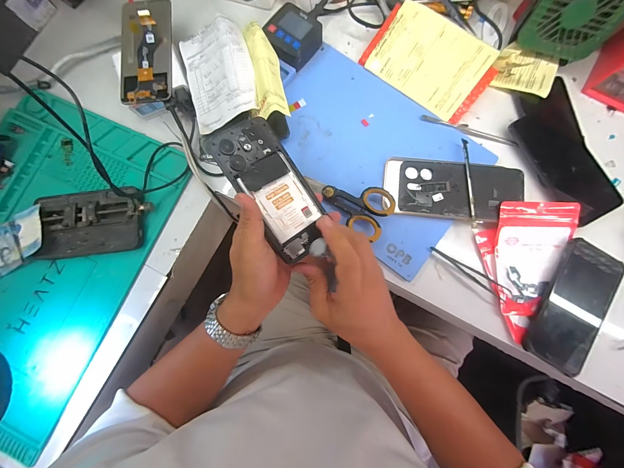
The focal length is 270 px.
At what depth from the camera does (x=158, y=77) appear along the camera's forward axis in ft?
1.245

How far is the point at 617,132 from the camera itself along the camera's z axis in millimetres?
399

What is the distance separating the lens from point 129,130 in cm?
40.7

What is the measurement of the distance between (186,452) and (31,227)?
1.169ft

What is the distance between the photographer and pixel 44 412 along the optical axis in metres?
0.354

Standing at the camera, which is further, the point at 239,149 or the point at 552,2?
the point at 552,2

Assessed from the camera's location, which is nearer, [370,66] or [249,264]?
[249,264]

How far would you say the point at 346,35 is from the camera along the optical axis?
433 millimetres

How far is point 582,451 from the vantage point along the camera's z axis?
71.3 cm

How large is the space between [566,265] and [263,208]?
39.8 cm

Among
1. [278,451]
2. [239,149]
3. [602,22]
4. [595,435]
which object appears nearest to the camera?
[278,451]

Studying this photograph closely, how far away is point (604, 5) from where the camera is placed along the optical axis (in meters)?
0.337

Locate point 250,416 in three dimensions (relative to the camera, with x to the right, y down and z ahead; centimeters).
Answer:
(-6.2, 18.7, 27.8)

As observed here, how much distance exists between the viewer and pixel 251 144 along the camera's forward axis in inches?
12.18

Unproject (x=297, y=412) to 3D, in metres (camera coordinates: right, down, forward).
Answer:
(-0.015, 0.182, 0.278)

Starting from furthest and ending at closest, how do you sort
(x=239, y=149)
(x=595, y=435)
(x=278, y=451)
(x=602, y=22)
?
(x=595, y=435) > (x=602, y=22) > (x=239, y=149) > (x=278, y=451)

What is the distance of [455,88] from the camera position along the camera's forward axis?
39.2cm

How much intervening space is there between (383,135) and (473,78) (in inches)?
5.86

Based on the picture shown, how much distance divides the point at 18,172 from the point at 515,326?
725 mm

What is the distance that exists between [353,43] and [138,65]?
0.320 m

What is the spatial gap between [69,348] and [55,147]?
0.962ft

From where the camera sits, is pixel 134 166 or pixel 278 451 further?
pixel 134 166

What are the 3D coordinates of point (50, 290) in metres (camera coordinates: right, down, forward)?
(-0.363, 0.079, 0.379)
